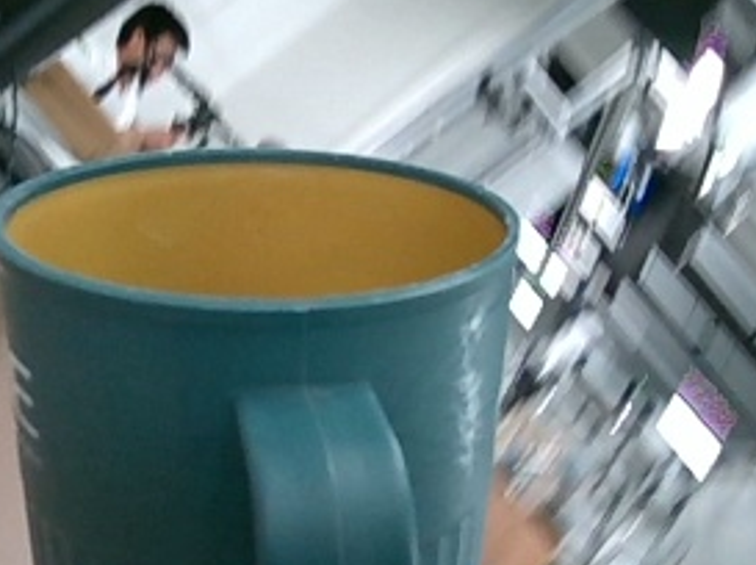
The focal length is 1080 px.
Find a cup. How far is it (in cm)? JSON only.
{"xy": [256, 336], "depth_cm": 12.9}
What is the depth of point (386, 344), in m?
0.132
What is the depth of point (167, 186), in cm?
18.7
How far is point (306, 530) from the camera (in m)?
0.115
